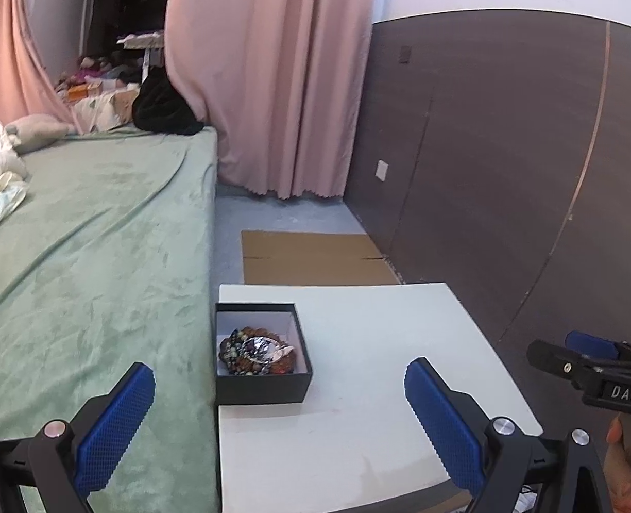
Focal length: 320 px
- Please tell me the depth of pixel (250, 421) as seen from the camera. Give it in meters.
- 0.316 m
- What's the length of the vector from pixel (361, 37) to pixel (365, 269)? Give it in meters.
- 1.299 m
- Seen from the camera, which is farther off, pixel (365, 269) or pixel (469, 407)?
- Pixel (365, 269)
- Camera distance of pixel (515, 255)? Give it in meters.
- 0.797 m
- How far from the camera would you say pixel (361, 37) is? Give it in meters.
- 1.476 m
- I'm wondering how far pixel (469, 407) is from pixel (385, 146). Give it in meters.
- 1.614 m
